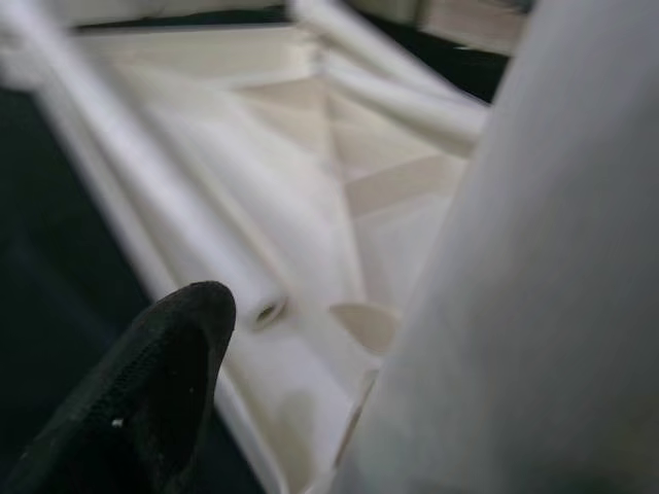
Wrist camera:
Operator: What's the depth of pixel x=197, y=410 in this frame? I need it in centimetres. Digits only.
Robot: 7.7
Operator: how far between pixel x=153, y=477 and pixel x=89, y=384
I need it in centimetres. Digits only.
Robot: 1.9
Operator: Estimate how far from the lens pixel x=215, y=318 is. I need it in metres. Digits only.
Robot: 0.084
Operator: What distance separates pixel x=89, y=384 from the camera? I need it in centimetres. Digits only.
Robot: 6.2
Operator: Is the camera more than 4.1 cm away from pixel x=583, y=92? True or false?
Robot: true
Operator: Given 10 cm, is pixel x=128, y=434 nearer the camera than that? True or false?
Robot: true
